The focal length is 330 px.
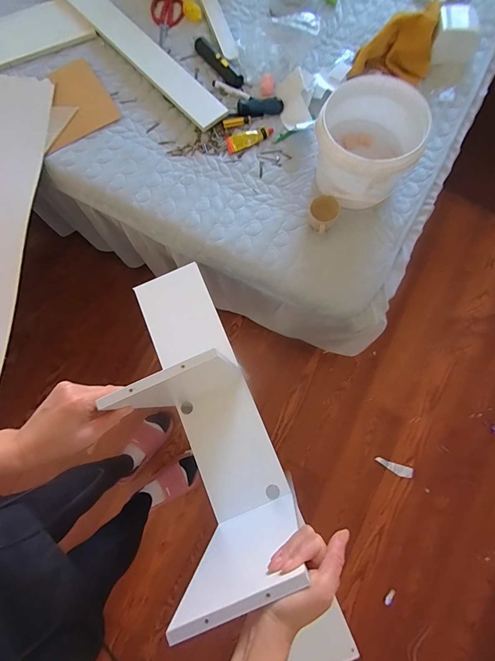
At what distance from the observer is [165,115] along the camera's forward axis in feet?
2.586

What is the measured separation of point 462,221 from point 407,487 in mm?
949

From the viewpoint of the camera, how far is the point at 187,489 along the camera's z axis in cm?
101.0

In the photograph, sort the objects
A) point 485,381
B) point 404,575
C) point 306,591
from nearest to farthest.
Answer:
point 306,591
point 404,575
point 485,381

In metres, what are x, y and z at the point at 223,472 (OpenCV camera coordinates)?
(-0.047, 0.276, 0.644)

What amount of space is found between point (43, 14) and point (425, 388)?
148.7 centimetres

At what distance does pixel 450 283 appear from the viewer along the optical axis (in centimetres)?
117.4

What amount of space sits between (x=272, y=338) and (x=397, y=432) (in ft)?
1.647

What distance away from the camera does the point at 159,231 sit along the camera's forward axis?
2.467 feet

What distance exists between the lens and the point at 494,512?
1028 mm

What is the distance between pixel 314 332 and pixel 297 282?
0.557 feet

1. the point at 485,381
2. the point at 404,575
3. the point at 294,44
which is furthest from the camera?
the point at 485,381

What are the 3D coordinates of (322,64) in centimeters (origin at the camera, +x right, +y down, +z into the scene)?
(18.4, -65.5, 81.8)

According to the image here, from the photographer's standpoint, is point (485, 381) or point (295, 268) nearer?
point (295, 268)

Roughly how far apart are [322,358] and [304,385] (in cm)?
10.5

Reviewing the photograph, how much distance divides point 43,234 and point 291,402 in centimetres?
95.0

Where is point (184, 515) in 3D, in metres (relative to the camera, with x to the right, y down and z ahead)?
(-0.197, 0.574, 1.031)

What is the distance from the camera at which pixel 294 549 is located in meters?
0.346

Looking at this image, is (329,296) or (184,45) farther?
(184,45)

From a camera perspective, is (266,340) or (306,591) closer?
(306,591)

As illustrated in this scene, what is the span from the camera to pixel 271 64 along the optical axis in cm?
81.2

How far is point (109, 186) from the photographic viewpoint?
73.0 cm

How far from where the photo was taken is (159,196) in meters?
0.741
